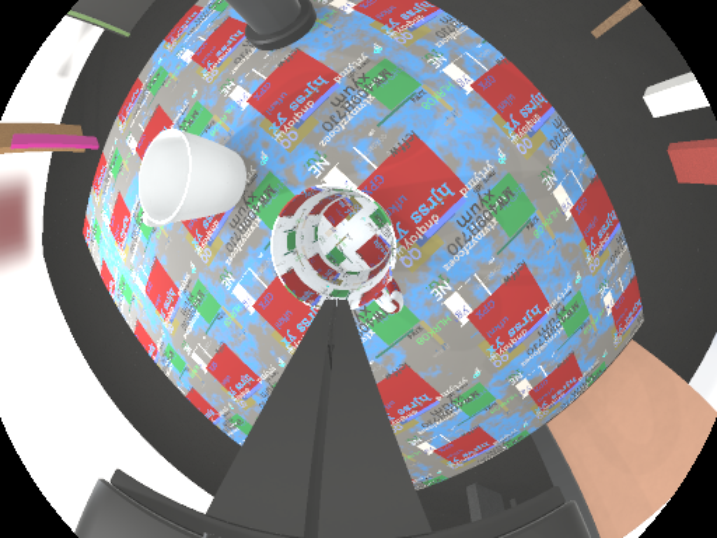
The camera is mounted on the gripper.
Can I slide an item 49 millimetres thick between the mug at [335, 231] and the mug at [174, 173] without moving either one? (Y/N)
Y

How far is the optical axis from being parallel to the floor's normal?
approx. 16°

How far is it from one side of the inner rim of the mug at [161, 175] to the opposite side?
approx. 81 millimetres

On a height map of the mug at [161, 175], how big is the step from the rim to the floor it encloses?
approx. 88 millimetres

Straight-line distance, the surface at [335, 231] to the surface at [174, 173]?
approx. 198 millimetres

